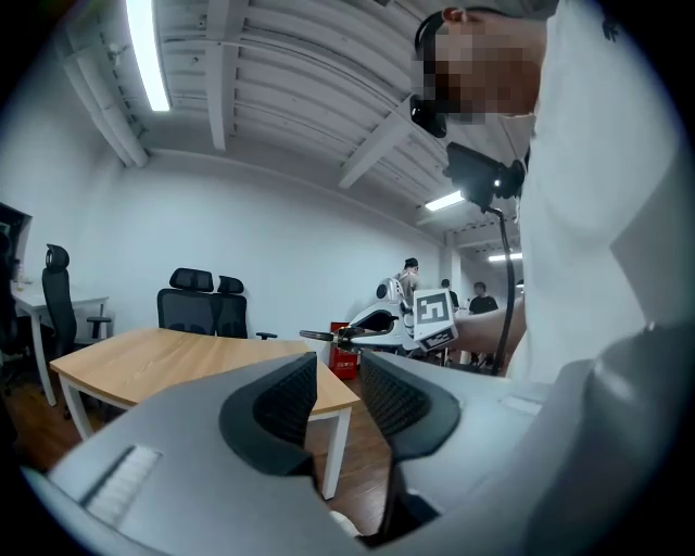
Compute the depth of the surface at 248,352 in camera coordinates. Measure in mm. 768 millimeters
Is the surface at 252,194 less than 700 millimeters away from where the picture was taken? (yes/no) no
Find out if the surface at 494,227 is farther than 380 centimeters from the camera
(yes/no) no
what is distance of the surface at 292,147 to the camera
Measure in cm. 149.1 centimeters
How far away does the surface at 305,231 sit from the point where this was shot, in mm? 1697 millimeters
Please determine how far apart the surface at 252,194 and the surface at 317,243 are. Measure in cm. 85.9 centimeters
